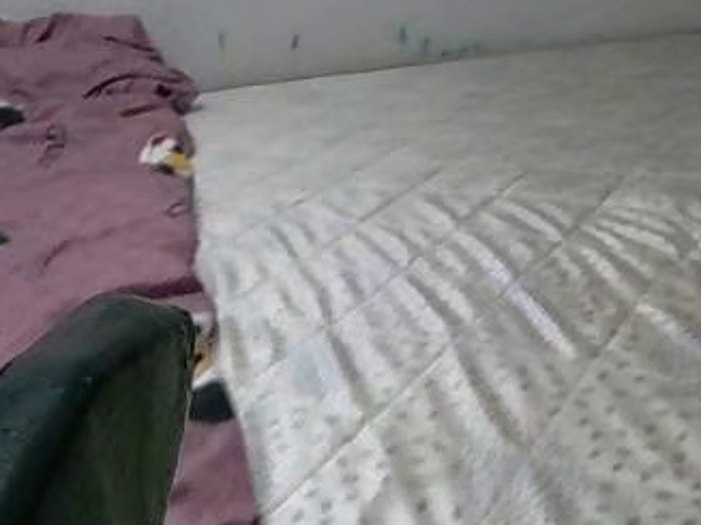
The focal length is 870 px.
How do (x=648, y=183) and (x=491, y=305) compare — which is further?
(x=648, y=183)

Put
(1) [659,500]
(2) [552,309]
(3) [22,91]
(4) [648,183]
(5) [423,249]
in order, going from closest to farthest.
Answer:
(1) [659,500]
(2) [552,309]
(5) [423,249]
(4) [648,183]
(3) [22,91]

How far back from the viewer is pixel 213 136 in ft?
3.702

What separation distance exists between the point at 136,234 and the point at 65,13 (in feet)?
2.348

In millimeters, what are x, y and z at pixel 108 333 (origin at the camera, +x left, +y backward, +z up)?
(23, -86, -7)

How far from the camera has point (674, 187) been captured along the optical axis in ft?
2.569

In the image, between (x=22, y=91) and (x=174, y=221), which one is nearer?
(x=174, y=221)

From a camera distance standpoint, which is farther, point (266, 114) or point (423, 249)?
point (266, 114)

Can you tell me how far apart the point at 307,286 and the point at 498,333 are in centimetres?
16.7

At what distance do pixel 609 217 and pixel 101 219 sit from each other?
0.447 metres

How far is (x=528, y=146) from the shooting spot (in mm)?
942

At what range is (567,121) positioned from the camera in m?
1.036

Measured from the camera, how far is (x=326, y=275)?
0.681 meters

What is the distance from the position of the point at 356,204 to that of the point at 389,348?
0.287 metres

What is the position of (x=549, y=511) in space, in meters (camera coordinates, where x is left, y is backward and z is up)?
(-0.093, -0.400, -0.116)

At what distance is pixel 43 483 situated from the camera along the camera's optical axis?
0.066m

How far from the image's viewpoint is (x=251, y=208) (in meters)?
0.846

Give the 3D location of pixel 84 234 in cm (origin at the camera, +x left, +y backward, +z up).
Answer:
(22.7, -77.5, 2.4)

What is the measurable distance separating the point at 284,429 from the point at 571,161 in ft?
1.670

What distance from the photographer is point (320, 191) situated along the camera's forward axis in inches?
34.39

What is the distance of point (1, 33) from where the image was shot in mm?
1283

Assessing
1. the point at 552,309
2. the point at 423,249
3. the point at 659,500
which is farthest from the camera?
the point at 423,249

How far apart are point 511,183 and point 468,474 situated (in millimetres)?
458
